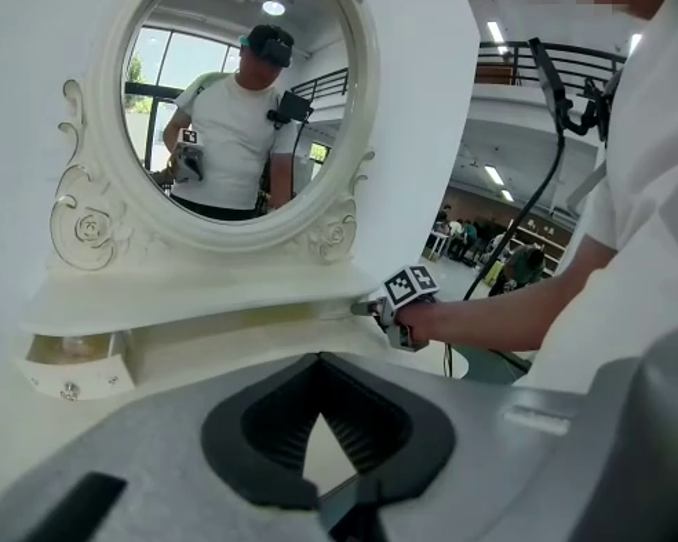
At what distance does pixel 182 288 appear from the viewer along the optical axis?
302 millimetres

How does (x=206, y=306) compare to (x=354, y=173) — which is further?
(x=354, y=173)

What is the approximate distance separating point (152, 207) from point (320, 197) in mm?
334

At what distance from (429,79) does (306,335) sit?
866 mm

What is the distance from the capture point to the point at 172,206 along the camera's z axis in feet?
0.90

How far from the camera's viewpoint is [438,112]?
0.63 meters

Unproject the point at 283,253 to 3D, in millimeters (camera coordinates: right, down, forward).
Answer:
(-127, -41, 462)

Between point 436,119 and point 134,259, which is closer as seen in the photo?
point 134,259

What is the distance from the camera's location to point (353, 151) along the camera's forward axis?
44.5 cm

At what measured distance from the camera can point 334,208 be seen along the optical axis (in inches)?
19.37

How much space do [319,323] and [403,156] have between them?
55.5cm

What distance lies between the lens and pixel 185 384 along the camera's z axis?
0.25 metres

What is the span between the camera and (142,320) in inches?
8.46

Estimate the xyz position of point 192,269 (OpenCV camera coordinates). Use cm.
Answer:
(-28.0, 0.1, 34.1)

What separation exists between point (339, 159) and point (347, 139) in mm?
51

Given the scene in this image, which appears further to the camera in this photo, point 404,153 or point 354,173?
point 404,153

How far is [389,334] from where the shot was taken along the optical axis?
0.43 metres

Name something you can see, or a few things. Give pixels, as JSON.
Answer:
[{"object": "oval mirror", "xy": [232, 112]}]
